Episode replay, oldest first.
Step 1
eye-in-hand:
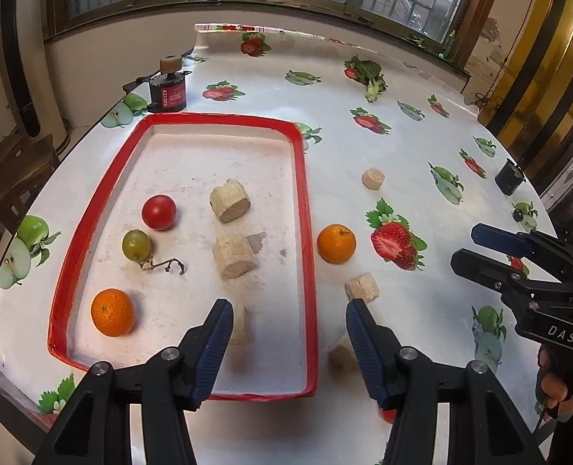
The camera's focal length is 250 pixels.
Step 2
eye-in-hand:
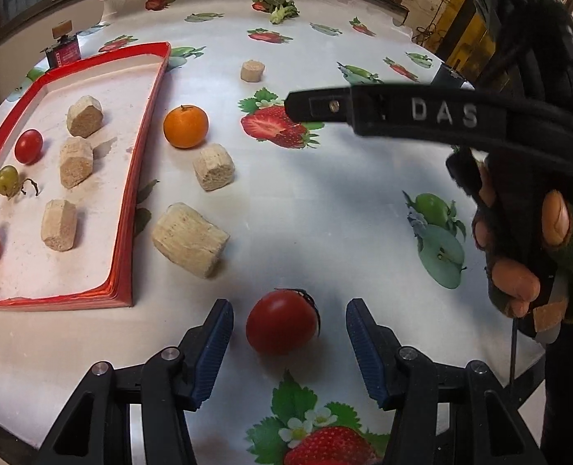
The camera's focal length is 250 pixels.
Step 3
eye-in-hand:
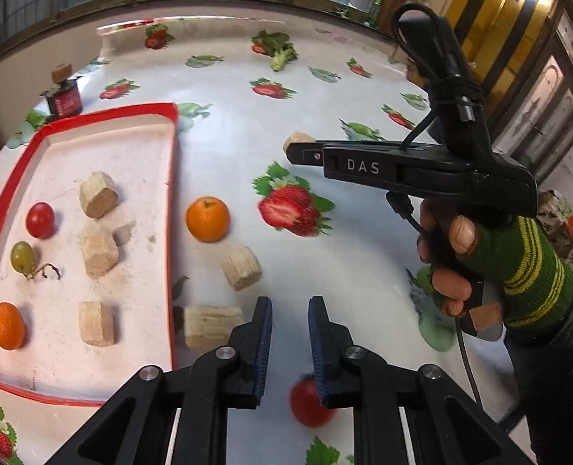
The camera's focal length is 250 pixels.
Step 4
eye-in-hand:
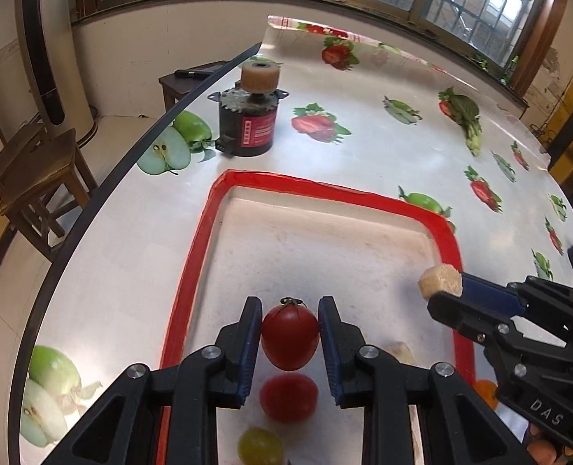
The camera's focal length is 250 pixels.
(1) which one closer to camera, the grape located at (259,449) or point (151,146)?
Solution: The grape located at (259,449).
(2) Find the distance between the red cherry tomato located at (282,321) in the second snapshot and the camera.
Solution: 107 mm.
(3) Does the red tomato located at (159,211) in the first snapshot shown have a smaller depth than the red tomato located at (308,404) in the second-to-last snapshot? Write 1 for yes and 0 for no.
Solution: 0
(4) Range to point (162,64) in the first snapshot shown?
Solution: 270 mm.
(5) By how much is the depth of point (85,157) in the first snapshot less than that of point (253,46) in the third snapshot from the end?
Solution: 58 mm.
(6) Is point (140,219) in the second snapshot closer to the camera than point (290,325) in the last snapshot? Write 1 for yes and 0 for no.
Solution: 0
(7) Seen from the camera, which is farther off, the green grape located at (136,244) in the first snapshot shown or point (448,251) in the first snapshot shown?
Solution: Point (448,251) in the first snapshot shown.
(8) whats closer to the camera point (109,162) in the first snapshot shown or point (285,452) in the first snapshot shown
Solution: Point (285,452) in the first snapshot shown.
